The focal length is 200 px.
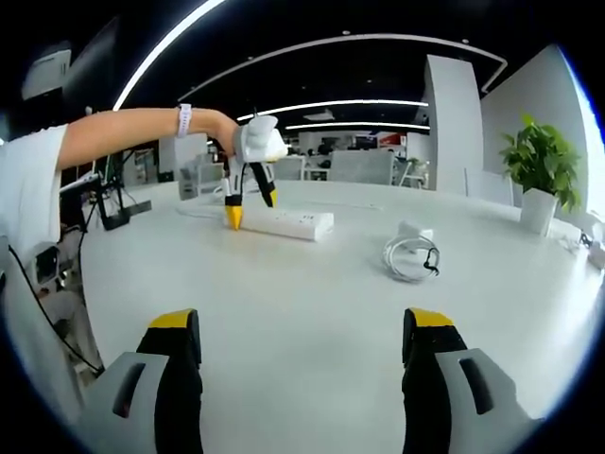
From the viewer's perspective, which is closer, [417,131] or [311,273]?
[311,273]

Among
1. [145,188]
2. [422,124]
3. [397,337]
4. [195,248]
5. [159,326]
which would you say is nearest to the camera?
[159,326]

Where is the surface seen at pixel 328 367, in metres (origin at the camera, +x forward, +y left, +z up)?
(0.106, -0.017, -0.092)

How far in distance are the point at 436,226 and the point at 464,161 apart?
2.340 meters

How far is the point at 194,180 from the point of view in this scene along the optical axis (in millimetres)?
3138

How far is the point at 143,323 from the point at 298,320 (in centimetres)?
14.6

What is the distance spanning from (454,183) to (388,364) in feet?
8.673

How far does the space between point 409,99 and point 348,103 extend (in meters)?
1.421

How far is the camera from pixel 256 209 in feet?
1.211

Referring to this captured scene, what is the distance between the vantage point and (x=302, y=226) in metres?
0.305

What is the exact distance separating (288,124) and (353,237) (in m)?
5.397

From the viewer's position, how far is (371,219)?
0.403 m

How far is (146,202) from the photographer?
1606mm

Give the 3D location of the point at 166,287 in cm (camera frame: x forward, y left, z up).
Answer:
(18.3, 15.5, -7.0)

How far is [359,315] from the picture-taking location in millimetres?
152

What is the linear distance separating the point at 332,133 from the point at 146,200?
423.8 cm

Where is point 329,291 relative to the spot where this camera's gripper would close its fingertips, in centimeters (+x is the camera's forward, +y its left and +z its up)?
(5.9, -1.5, -0.9)

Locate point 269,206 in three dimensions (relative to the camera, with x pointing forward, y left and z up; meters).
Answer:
(0.415, 0.068, 0.041)

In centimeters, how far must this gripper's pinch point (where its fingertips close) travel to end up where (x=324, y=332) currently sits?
2.9

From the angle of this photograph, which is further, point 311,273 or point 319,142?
point 319,142

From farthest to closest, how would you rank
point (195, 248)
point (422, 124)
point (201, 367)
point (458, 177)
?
point (422, 124)
point (458, 177)
point (195, 248)
point (201, 367)

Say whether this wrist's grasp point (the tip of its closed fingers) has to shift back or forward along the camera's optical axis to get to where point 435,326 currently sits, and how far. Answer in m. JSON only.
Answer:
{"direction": "back", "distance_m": 0.057}

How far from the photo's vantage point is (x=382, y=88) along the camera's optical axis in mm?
3030

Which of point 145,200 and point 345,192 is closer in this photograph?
point 345,192

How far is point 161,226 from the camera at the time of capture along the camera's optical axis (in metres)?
0.394

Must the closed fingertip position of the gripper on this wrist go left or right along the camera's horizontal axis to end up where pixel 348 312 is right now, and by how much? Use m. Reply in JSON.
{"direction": "right", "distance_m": 0.028}

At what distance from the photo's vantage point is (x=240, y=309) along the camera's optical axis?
16.2 cm
